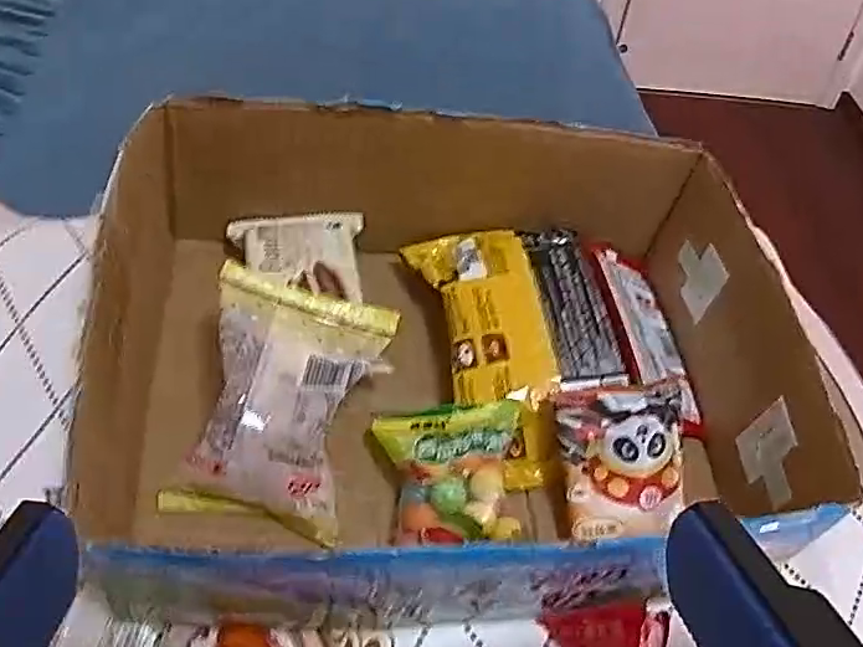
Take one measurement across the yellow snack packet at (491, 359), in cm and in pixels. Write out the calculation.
True size ≈ 5.6 cm
Edge pixels: (451, 374), (552, 337)
Apparent size = √((552 - 451)² + (374 - 337)²) = 108 px
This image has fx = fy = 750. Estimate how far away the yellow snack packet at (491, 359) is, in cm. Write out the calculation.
Distance from the camera = focal length × true size / apparent size = 750 × 5.6 / 108 = 38.9 cm
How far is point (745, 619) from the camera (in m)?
0.077
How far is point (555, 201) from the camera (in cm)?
42.8
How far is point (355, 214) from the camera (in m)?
0.424
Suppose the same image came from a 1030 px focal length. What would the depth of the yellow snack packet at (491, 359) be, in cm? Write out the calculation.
Distance from the camera = focal length × true size / apparent size = 1030 × 5.6 / 108 = 53.4 cm
